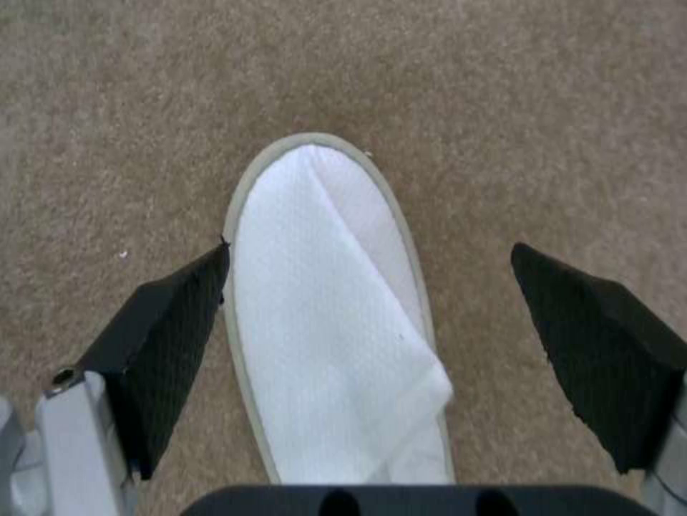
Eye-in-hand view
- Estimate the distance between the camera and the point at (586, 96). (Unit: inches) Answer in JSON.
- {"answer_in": 10.3}
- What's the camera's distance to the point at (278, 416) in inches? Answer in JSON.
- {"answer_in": 7.8}
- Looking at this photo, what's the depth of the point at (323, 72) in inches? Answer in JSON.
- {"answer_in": 9.4}
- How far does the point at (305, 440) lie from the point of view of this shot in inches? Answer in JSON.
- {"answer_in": 7.7}
